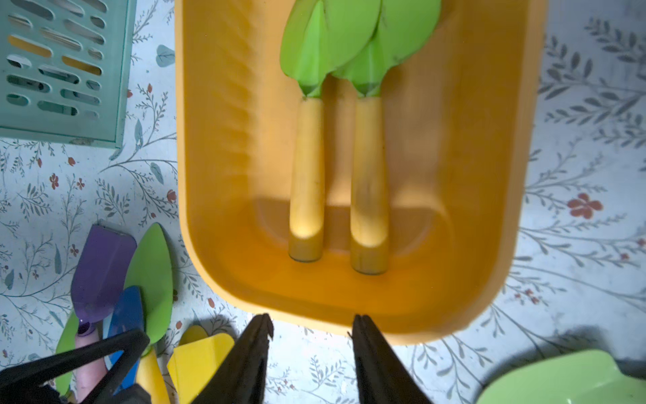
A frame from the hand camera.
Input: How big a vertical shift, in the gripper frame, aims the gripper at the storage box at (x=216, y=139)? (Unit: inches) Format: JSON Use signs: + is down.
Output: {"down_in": -2.0}
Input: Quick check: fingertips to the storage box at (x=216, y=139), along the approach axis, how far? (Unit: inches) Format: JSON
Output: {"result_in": 3.6}
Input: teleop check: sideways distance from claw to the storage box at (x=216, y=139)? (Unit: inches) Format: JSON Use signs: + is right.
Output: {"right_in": -2.6}
